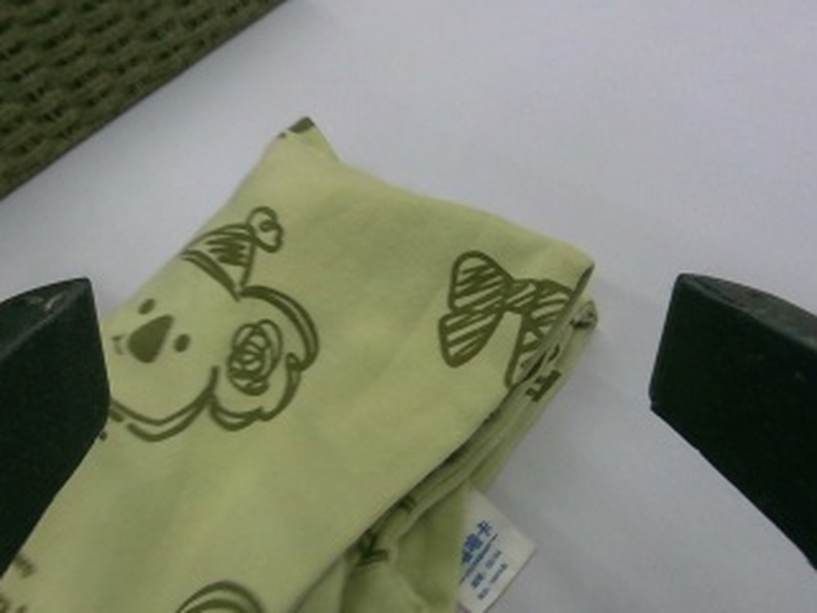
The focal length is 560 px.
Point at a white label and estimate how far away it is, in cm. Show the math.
Location: (494, 560)
Edges: (462, 552), (526, 556)
Apparent size = sqrt((526 - 462)**2 + (556 - 552)**2) = 64 px
Physical size ~ 1.6 cm
Distance = focal length * physical size / apparent size = 560 * 1.6 / 64 = 14.0 cm
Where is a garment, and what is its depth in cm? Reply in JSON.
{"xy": [310, 384], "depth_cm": 15.2}
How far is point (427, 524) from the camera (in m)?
0.149
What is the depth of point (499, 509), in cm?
15.3
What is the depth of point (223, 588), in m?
0.122
